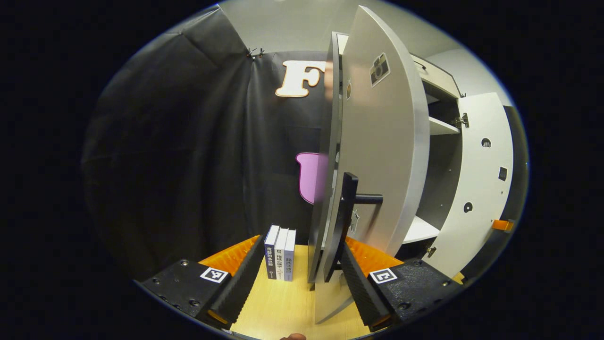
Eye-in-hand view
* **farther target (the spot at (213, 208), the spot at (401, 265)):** the spot at (213, 208)
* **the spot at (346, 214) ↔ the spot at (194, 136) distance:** 0.521m
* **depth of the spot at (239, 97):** 0.641m
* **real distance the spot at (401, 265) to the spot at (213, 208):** 0.690m
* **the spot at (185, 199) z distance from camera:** 0.380m
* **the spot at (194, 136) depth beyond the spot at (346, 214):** 0.294m
